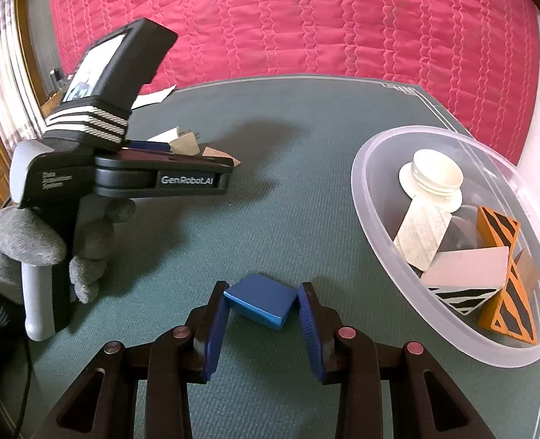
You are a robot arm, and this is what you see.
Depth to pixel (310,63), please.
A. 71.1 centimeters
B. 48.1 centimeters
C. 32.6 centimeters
B.
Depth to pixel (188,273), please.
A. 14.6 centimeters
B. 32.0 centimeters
A.
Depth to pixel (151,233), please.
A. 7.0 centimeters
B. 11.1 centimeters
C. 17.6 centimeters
C.
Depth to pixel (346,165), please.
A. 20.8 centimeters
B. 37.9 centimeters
A.
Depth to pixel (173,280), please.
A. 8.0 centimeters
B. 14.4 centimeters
B.
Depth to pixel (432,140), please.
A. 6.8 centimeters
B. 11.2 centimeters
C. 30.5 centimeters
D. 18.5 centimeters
D.
